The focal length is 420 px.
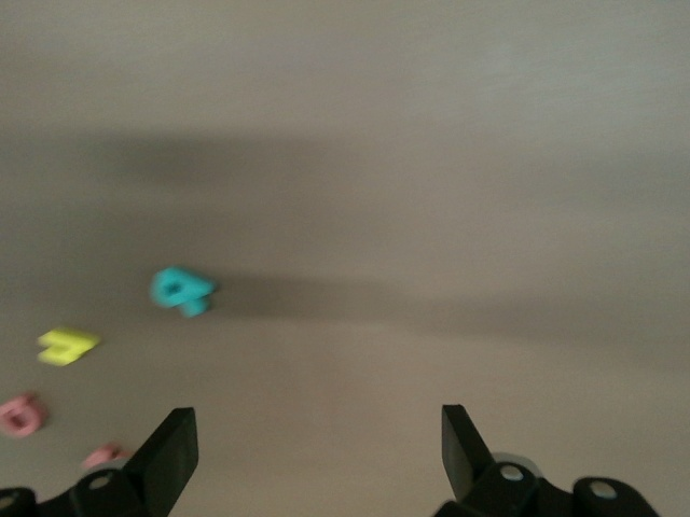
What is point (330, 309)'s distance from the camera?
0.962 feet

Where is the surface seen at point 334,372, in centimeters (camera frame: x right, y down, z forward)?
(-0.9, 8.3, 31.0)

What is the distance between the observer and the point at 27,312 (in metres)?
0.306

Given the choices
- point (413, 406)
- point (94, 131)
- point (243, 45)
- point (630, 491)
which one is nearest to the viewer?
point (630, 491)

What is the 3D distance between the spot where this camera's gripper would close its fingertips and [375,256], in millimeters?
134

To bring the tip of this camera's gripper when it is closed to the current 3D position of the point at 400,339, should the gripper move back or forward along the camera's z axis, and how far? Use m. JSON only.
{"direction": "forward", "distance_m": 0.134}

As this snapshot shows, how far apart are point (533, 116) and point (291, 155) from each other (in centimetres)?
14.7

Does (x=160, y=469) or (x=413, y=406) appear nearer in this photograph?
(x=160, y=469)

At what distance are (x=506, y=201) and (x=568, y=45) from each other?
0.092 meters

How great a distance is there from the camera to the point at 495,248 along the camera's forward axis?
273 millimetres

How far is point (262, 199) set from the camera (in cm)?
27.0

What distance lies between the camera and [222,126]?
0.256 metres

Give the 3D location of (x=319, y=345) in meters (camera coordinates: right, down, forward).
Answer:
(-0.020, 0.062, 0.303)

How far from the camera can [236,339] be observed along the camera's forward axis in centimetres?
30.5

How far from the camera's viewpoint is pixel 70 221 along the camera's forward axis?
282 mm

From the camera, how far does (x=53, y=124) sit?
261 millimetres

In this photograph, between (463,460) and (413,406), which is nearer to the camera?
(463,460)

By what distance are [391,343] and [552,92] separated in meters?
0.189

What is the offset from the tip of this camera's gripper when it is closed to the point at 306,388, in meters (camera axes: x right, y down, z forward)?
(-0.020, 0.038, 0.152)

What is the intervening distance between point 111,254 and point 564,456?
0.372m

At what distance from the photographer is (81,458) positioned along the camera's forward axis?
13.81 inches

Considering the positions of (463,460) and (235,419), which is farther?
(235,419)

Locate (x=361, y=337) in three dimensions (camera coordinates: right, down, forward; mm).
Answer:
(10, 55, 299)

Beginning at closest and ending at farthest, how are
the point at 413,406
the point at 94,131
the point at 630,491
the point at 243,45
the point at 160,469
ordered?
the point at 630,491, the point at 160,469, the point at 243,45, the point at 94,131, the point at 413,406

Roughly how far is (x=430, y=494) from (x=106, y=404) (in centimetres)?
27.5

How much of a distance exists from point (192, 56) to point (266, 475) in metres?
0.319

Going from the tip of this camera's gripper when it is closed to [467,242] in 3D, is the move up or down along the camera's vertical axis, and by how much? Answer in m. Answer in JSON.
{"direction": "up", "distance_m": 0.071}
